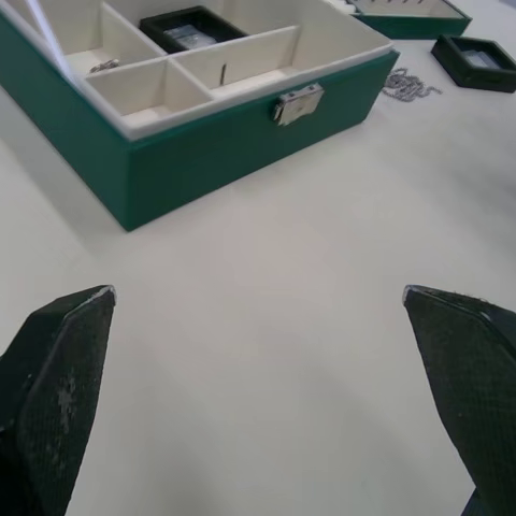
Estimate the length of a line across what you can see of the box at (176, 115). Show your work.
Real size ~ 23.7 cm
Edges: (27, 115), (367, 115)
Apparent size = 367 - 27 = 340 px
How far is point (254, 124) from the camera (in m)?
0.229
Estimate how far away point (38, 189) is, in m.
0.231
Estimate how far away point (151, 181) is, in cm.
20.5
